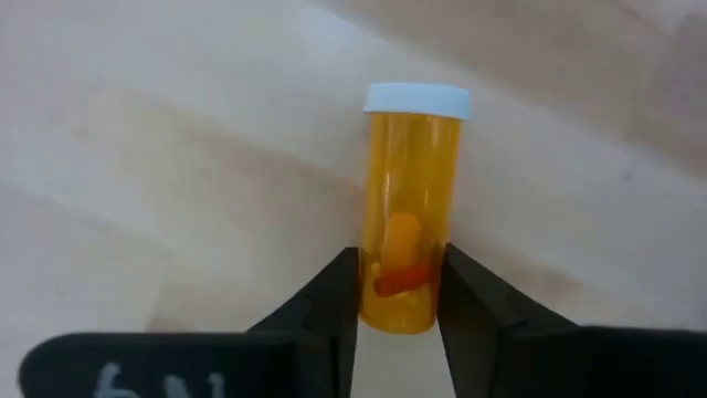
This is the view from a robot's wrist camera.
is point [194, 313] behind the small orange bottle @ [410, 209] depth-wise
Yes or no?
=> yes
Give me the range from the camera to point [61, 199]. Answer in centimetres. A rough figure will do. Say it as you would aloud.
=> eleven centimetres
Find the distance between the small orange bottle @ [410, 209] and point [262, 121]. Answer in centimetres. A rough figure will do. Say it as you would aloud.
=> five centimetres
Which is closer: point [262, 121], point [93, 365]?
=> point [93, 365]
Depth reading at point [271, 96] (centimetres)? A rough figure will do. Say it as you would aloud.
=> eleven centimetres
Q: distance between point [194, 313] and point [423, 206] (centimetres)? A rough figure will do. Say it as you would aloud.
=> eight centimetres
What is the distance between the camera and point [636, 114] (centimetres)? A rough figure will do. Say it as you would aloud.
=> eleven centimetres
